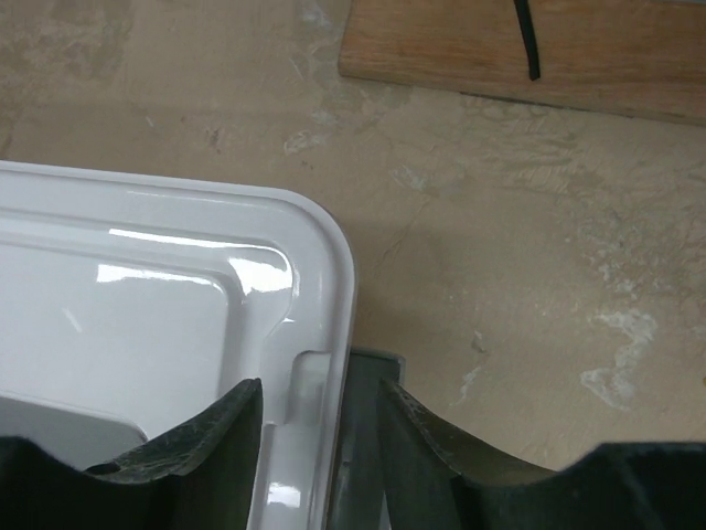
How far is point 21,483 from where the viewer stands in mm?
34

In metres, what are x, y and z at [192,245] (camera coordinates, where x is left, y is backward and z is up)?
(0.060, -0.174, 0.007)

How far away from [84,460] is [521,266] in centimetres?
25.4

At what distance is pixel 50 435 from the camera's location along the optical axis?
178mm

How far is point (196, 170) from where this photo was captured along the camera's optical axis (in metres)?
0.334

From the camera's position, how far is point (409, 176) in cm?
31.4

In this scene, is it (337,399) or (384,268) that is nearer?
(337,399)

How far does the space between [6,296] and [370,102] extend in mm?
237

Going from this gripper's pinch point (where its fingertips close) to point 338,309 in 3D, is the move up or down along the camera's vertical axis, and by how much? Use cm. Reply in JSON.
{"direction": "up", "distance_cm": 2.3}

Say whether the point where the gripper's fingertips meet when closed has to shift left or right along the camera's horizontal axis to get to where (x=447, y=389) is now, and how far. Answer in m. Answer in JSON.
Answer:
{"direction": "right", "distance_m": 0.070}

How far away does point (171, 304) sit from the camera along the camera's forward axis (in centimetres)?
17.4

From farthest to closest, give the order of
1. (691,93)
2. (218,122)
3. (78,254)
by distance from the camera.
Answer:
(218,122) > (691,93) > (78,254)

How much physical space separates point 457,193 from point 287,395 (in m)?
0.194

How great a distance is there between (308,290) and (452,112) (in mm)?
200

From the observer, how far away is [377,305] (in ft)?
1.026

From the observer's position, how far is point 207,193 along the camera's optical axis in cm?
17.3

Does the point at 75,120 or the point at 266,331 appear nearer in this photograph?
the point at 266,331

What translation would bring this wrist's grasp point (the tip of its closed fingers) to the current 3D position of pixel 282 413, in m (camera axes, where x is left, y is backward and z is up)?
(0.012, -0.016, -0.013)

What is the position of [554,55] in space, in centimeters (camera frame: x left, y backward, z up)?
(-11.9, -29.3, 12.5)

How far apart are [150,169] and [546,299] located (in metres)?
0.282

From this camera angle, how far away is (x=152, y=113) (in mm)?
340

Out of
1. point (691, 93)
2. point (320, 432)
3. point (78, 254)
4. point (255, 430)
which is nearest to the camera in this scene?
point (255, 430)

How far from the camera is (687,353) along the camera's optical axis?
0.944 feet

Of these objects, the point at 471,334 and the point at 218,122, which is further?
the point at 218,122

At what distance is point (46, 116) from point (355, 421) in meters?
0.343

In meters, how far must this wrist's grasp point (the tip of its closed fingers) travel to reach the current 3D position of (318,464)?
0.031

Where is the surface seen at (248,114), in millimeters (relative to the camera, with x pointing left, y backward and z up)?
(73, -331, 105)
